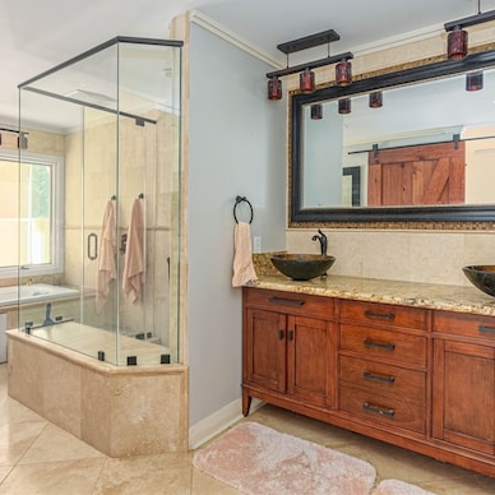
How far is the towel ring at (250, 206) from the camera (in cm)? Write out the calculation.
Endpoints: (238, 195), (238, 222)
Real span ~ 18.6 cm
Span in the image = 222 - 195 = 27 px
Focal length ~ 400 px
Distance = focal length * real span / span in the image = 400 * 18.6 / 27 = 275.6 cm
